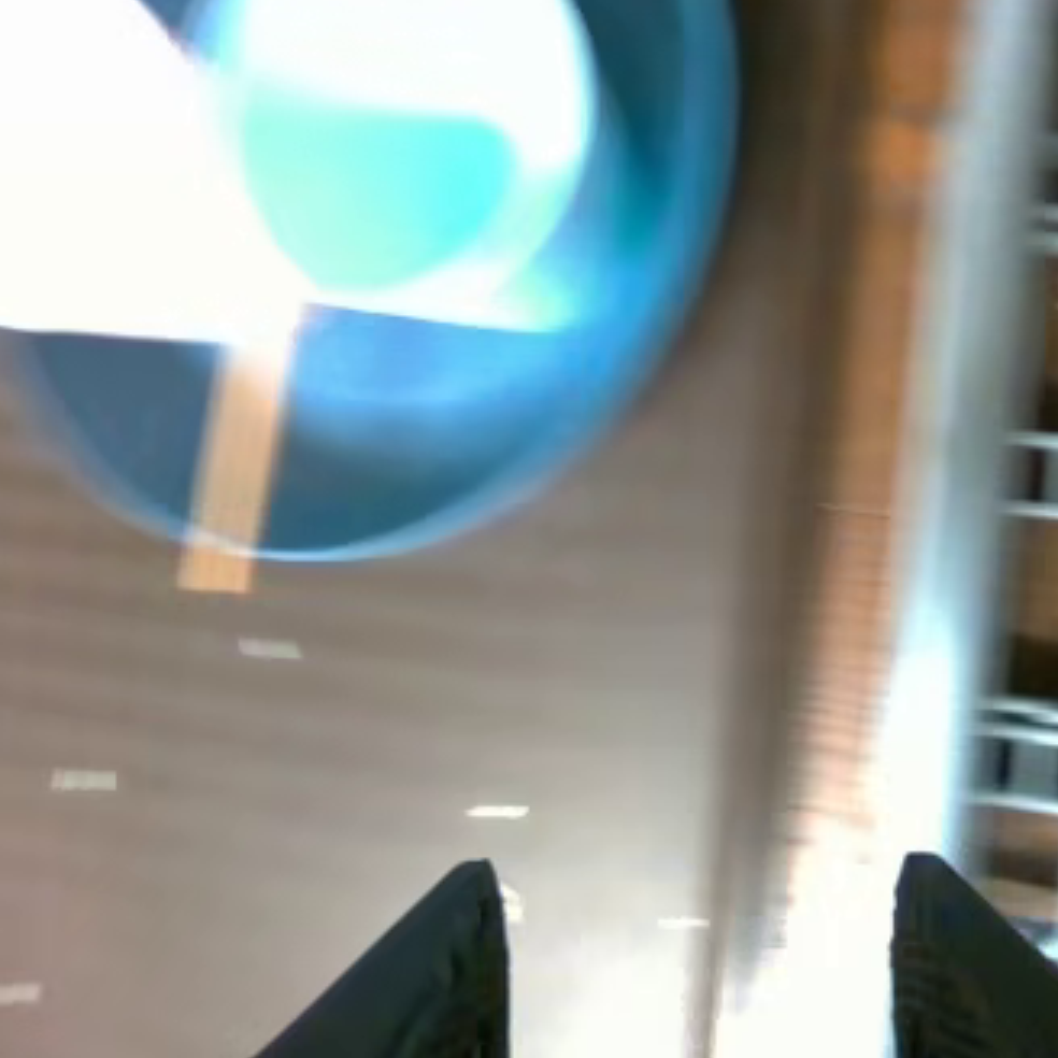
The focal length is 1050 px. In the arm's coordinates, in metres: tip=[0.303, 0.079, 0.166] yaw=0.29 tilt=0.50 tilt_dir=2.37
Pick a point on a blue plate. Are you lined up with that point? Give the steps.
Blue plate: pixel (443, 420)
Where the gripper would land: (857, 704)
Error right in the picture ≈ -0.112 m
Error up in the picture ≈ 0.074 m
Picture right, in the arm's axes = (cos(yaw), sin(yaw)) = (cos(0.29), sin(0.29)) = (0.958, 0.286)
Picture up, in the arm's axes = (-sin(yaw), cos(yaw)) = (-0.286, 0.958)
Move = error right × picture right + error up × picture up = -0.112 × (0.958, 0.286) + 0.074 × (-0.286, 0.958) = (-0.128, 0.039) m
Target = tip + move = (0.303, 0.079) + (-0.128, 0.039) = (0.175, 0.118) m
Distance to move = √((-0.128)² + 0.039²) = 0.134 m
Lined up (within 0.02 m)? 0.134 ≥ 0.02, so no
